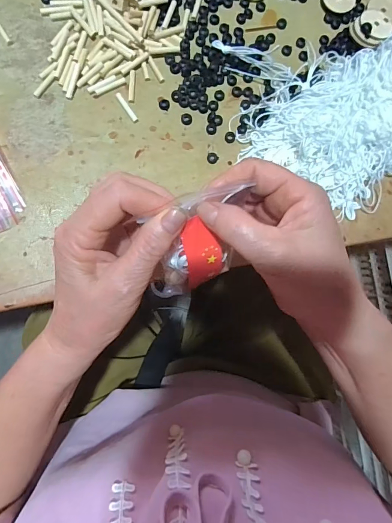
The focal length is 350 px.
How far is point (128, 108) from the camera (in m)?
0.319
